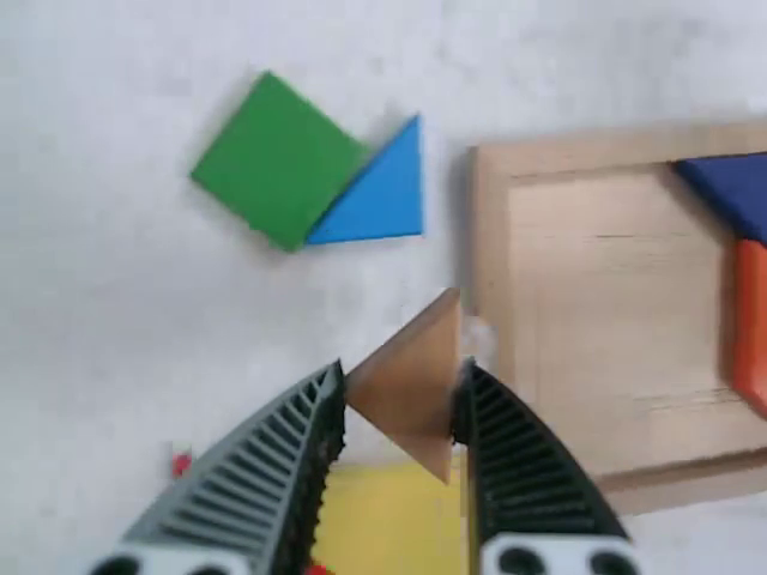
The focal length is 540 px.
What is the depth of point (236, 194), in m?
0.152
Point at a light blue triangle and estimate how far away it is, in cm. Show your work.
Position in the image: (381, 195)
Edge pixels: (359, 176), (420, 231)
Size in the image = sqrt((420 - 359)**2 + (231 - 176)**2) = 82 px
True size ~ 2.4 cm
Depth = focal length * true size / size in the image = 540 * 2.4 / 82 = 15.8 cm
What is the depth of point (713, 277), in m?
0.176
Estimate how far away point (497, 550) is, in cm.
7.4
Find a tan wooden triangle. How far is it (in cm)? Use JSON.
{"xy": [410, 381], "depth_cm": 11.5}
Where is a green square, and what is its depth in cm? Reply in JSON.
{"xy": [278, 159], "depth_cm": 15.1}
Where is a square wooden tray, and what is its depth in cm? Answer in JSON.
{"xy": [575, 325], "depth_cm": 17.3}
